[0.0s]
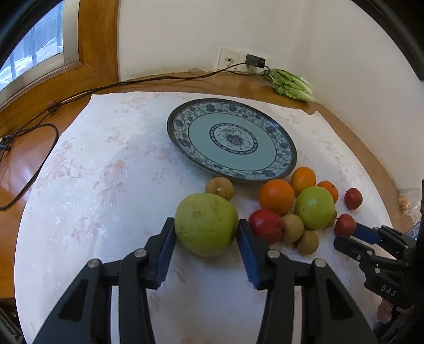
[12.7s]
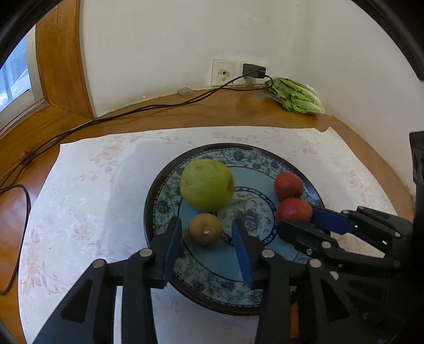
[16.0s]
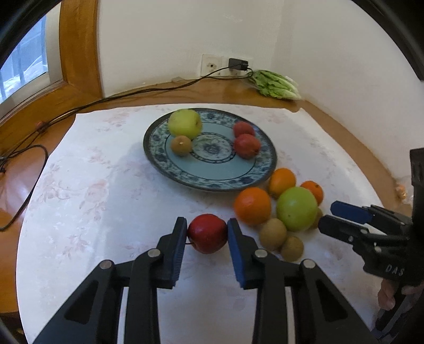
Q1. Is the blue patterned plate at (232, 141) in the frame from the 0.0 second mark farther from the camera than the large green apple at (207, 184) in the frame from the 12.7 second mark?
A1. yes

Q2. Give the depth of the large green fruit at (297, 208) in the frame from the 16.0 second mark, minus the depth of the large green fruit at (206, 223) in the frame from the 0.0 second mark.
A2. 31 millimeters

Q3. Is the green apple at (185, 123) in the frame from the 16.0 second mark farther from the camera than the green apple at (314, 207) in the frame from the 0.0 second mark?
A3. yes

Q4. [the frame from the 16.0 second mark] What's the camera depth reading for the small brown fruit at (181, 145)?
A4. 179 millimeters

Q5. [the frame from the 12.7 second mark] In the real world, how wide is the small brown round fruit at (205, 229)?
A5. 24 millimeters

